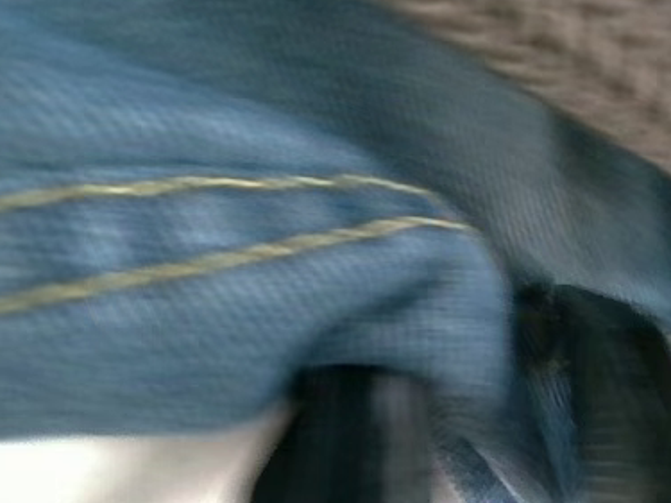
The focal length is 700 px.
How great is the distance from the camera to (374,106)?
0.246 feet

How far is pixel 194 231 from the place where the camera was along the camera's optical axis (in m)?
0.07

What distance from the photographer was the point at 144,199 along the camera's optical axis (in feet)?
0.22

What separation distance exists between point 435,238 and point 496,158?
0.050 ft

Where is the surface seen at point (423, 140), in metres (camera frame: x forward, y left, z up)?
(0.077, -0.010, 0.012)

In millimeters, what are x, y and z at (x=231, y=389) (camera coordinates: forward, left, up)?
(66, 10, -13)

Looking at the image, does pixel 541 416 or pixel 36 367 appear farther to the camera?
pixel 541 416

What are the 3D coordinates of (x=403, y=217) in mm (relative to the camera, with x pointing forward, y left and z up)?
(72, -7, 3)

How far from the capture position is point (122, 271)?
6.4 cm

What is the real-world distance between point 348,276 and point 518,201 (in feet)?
0.09

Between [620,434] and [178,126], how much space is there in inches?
2.05

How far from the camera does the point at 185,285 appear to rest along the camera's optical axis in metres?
0.07

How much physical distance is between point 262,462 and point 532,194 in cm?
4.6

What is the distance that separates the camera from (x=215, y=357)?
0.214 feet

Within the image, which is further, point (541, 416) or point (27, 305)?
point (541, 416)

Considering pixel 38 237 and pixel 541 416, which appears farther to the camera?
pixel 541 416

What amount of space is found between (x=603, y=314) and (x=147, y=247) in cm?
4.9

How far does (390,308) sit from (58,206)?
3.1 cm

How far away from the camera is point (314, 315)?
6.6cm

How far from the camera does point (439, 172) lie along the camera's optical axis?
0.08 m

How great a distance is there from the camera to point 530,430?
0.09 metres
